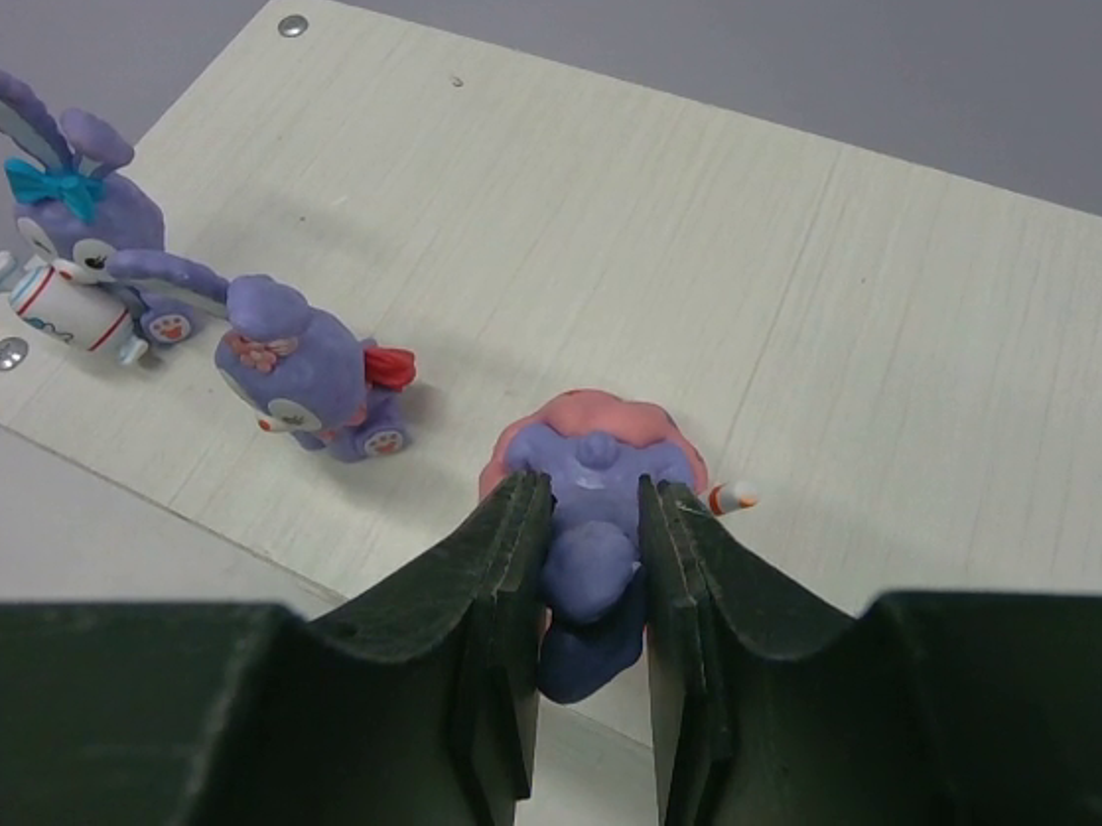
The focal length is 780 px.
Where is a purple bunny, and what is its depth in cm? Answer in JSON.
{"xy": [79, 213], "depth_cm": 19.8}
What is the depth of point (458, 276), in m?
0.25
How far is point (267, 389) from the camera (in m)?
0.18
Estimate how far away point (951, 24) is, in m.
0.44
